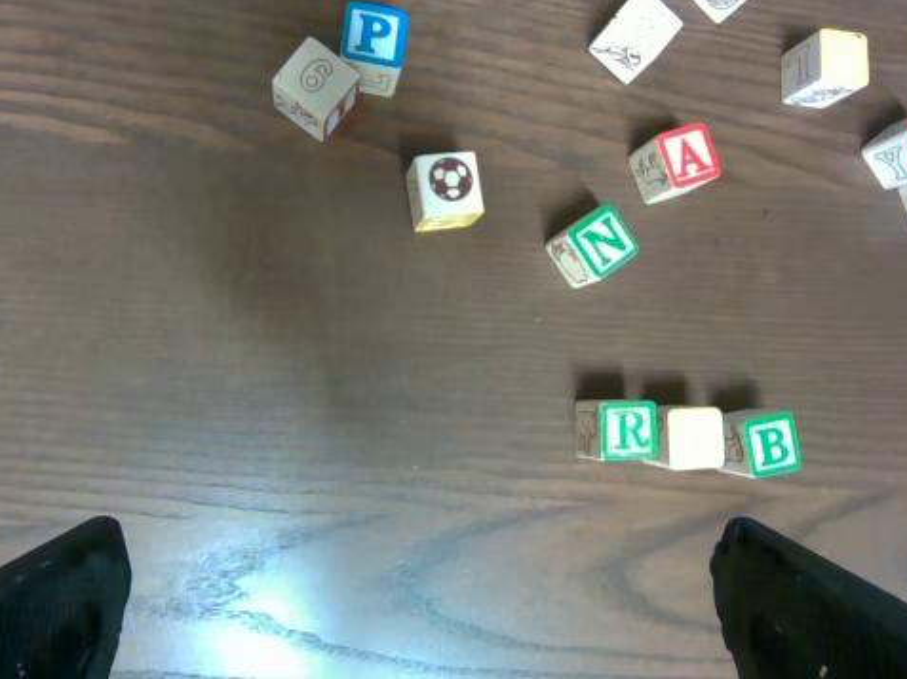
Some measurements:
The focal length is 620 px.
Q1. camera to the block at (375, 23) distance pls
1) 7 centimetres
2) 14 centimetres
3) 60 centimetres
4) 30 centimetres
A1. 4

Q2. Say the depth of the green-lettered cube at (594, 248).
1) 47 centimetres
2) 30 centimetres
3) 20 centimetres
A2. 2

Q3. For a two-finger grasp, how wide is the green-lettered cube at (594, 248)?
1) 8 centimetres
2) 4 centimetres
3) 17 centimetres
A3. 2

